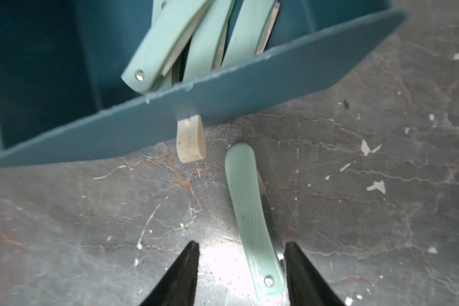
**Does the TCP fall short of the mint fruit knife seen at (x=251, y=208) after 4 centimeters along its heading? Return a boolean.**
False

